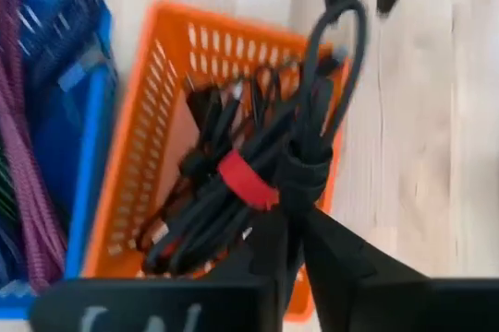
Suppose someone pokes the blue basket at [68, 157] so it slides right in the picture; does it go toward the centre or away from the centre of the frame? Answer: Toward the centre.
With sorted(objs, key=lambda o: o.x), would the blue basket at [68, 157] appear before or after a detection at the image's centre column? Answer: Before.
